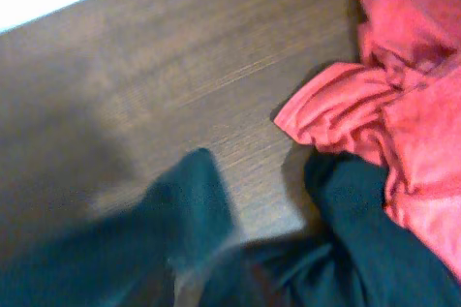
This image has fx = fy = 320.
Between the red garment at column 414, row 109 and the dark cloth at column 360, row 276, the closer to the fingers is the dark cloth.
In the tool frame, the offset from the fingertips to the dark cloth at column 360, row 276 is 13.4 cm to the right, 13.5 cm down and 13.5 cm forward.
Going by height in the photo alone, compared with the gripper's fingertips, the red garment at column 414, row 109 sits higher.
